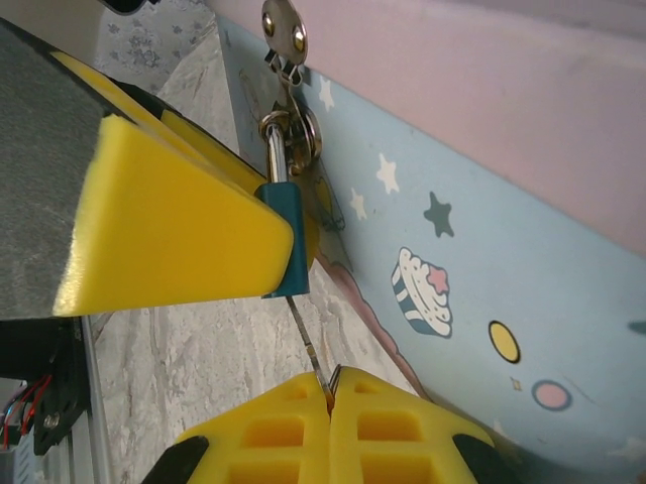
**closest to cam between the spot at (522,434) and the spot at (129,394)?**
the spot at (522,434)

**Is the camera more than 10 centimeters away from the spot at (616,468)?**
no

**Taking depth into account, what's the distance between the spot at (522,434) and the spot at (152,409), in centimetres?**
27.9 centimeters

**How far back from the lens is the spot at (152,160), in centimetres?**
6.5 centimeters

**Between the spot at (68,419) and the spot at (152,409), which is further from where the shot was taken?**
the spot at (68,419)

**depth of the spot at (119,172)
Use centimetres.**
6.3 centimeters

